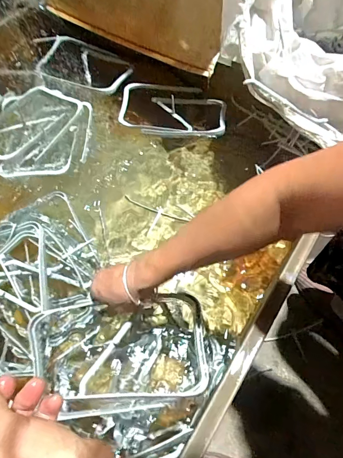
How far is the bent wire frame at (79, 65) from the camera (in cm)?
88.0
